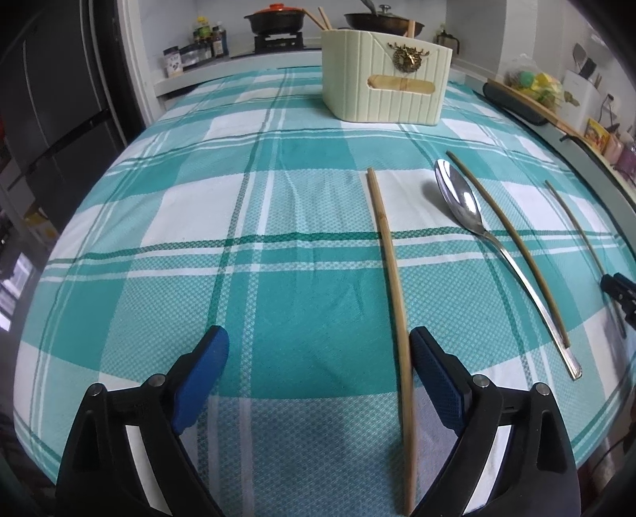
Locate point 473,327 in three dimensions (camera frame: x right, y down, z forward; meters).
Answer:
(0.086, 0.035, 0.111)

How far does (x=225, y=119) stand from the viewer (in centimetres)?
29.2

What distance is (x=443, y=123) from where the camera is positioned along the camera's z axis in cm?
28.9

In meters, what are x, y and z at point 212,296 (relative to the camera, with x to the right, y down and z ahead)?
(-0.057, 0.018, 0.128)

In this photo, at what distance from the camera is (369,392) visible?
0.10 meters

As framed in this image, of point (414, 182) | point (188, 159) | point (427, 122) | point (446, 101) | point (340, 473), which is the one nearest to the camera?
point (340, 473)

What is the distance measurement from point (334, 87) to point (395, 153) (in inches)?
4.98

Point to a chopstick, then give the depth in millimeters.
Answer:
(392, 286), 128 millimeters

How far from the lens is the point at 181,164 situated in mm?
220

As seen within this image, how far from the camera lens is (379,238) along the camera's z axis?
151 mm

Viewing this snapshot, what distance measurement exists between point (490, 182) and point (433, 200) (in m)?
0.10

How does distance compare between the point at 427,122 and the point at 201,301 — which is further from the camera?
the point at 427,122

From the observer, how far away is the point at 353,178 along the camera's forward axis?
19.0 cm

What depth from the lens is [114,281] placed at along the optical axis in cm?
13.4

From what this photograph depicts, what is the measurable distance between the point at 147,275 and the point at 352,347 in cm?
13.6

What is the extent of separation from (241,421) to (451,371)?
8.8 centimetres

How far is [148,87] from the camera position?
0.47m

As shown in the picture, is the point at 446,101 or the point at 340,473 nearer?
the point at 340,473

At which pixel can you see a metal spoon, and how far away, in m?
(469, 215), 0.148 m

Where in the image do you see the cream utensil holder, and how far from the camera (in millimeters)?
(386, 76), 217 millimeters
